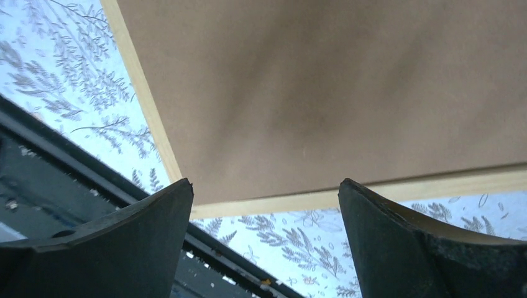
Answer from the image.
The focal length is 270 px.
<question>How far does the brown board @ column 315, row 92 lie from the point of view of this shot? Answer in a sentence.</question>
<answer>The distance from the camera to the brown board is 184mm.</answer>
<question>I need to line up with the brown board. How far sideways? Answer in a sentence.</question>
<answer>Measured sideways from the fingers, the position of the brown board is 34mm right.</answer>
